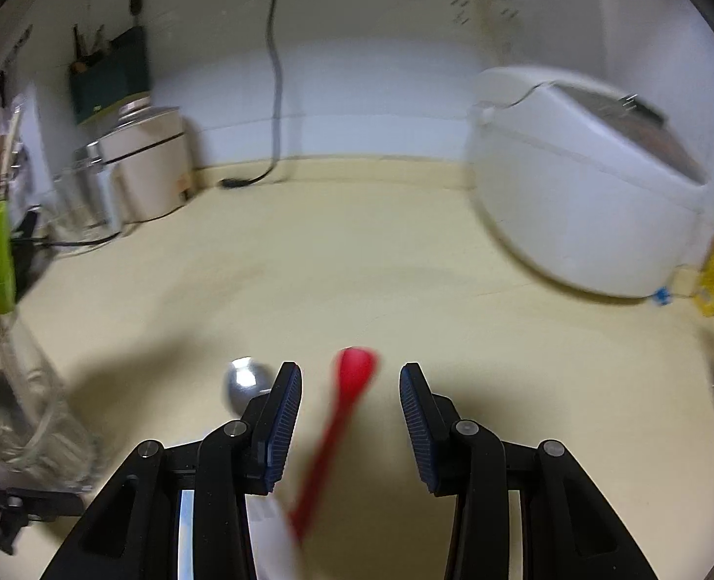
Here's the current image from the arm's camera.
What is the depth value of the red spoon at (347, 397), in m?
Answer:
0.174 m
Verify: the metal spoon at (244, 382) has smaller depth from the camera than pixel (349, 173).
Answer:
yes
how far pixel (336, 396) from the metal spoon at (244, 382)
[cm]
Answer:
5.6 cm
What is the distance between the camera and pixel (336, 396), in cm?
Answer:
17.4 cm
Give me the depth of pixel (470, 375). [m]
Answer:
0.181 m
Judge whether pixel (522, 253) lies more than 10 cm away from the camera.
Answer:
yes
